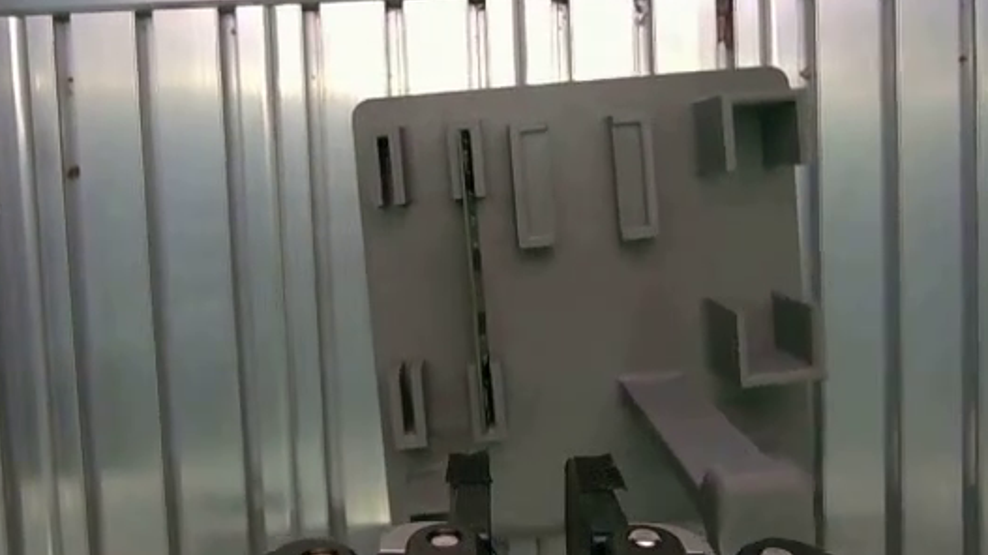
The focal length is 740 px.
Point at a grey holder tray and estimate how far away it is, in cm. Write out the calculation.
Location: (621, 242)
Edge pixels: (374, 340), (807, 304)
Size in pixels = √((807 - 374)² + (340 - 304)²) = 434 px
Real size ≈ 19.8 cm
Depth = focal length · real size / size in pixels = 740 · 19.8 / 434 = 33.8 cm
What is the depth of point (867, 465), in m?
0.365
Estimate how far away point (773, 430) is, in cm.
35.7
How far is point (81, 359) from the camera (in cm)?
35.9
